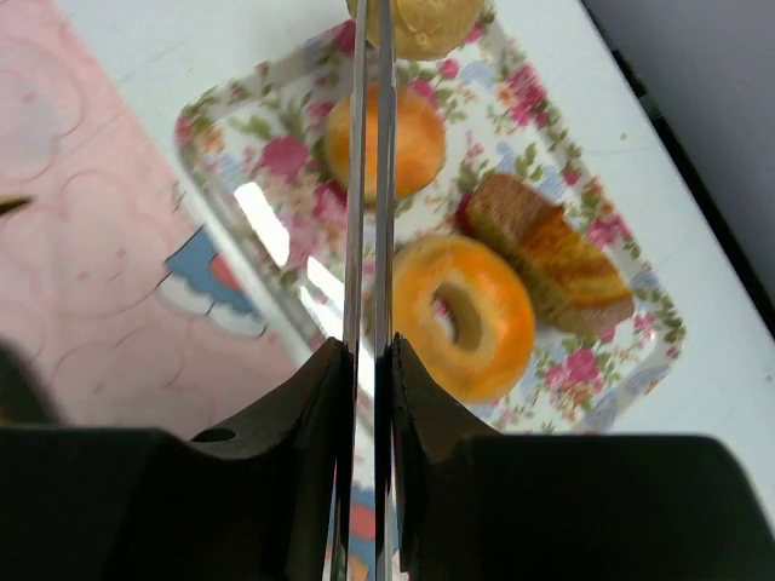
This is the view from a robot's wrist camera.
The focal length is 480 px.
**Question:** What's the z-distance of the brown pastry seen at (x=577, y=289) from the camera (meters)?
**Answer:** 0.236 m

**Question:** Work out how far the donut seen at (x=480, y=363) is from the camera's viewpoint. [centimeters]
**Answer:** 25.0 cm

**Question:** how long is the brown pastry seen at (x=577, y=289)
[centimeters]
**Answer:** 10.2 cm

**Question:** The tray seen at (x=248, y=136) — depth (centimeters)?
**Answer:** 26.3 cm

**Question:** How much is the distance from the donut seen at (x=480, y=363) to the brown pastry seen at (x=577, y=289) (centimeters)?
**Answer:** 6.2 cm

